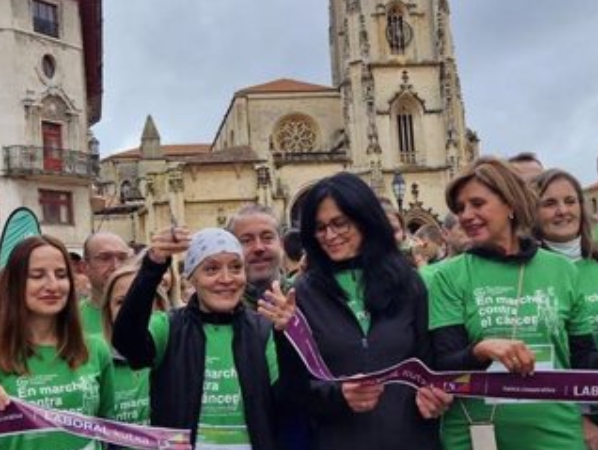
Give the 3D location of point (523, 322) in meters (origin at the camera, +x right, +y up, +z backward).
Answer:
(1.06, -0.46, -3.75)

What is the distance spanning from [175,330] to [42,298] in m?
0.60

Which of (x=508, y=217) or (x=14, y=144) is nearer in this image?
(x=508, y=217)

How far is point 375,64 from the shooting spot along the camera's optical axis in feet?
219

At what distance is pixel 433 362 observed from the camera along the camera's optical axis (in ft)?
12.0

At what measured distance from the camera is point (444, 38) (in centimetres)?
6703

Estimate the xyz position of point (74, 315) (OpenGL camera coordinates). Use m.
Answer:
(-1.03, -0.41, -3.68)

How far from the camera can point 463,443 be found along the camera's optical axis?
12.0 feet

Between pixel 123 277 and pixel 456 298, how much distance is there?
2.07 meters

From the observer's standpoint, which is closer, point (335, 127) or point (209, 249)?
point (209, 249)

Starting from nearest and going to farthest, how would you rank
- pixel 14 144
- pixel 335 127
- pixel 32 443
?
pixel 32 443 < pixel 14 144 < pixel 335 127

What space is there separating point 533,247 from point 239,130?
70298 millimetres

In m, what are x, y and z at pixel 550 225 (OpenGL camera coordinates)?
(1.45, 0.00, -4.59)

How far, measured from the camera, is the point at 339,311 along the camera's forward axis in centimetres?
362

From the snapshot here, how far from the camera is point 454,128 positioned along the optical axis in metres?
65.2

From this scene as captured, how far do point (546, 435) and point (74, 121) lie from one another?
3788cm

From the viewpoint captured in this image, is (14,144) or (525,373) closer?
(525,373)

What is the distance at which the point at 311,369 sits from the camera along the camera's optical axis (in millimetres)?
3447

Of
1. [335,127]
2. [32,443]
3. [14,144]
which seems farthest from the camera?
[335,127]

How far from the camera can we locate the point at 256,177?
206ft

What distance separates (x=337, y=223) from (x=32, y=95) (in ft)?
119

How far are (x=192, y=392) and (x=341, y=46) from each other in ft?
229

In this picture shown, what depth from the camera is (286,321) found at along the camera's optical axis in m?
3.39
